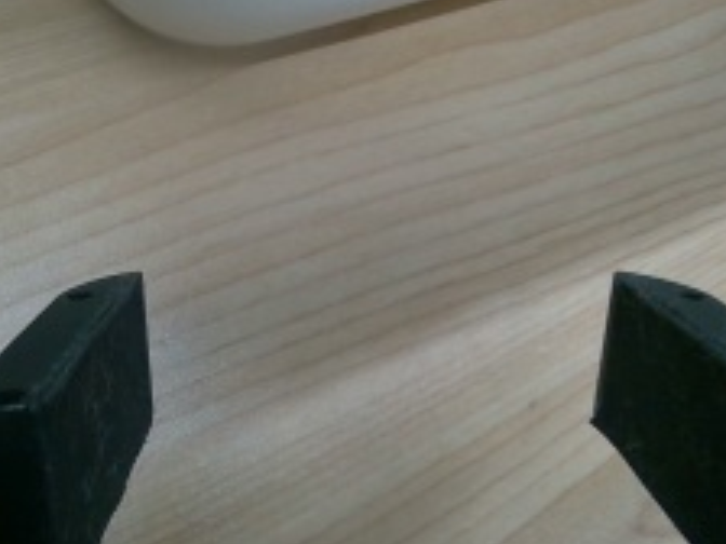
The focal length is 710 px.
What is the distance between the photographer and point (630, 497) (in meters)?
0.130

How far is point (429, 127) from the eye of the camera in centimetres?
16.6

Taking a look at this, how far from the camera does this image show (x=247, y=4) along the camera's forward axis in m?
0.144

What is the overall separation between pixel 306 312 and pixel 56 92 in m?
0.075

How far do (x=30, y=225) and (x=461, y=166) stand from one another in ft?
0.304

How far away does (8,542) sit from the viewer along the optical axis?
0.216ft

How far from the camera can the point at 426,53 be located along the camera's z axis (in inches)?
7.00

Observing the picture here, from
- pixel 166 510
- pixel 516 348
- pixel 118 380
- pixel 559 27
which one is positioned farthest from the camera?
pixel 559 27

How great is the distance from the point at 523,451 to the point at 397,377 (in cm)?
2.6

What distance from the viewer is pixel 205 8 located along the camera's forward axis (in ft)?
0.466

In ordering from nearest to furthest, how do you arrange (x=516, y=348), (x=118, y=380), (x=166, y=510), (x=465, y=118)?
(x=118, y=380) < (x=166, y=510) < (x=516, y=348) < (x=465, y=118)

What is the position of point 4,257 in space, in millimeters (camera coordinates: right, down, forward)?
(-68, -3, 128)

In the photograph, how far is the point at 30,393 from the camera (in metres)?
0.065

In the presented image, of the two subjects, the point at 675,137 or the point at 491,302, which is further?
the point at 675,137

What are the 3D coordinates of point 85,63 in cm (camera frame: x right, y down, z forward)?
(-6.3, -4.7, 15.5)

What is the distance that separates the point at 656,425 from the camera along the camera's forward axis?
90 mm

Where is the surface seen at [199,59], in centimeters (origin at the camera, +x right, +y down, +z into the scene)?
(-3.8, -4.9, 16.2)

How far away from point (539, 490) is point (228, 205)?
0.266 feet

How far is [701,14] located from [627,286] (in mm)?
147

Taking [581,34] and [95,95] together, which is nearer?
[95,95]

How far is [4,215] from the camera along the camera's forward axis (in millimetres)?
132

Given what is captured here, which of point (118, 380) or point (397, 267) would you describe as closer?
point (118, 380)
